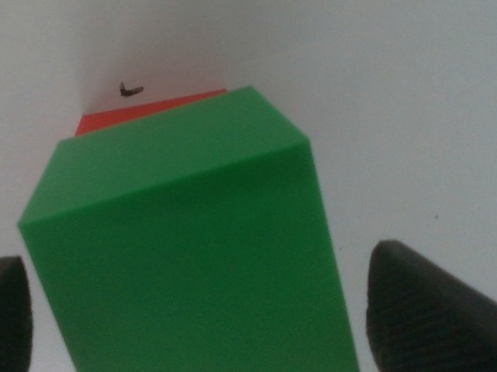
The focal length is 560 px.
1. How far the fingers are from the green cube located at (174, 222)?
1.9 cm
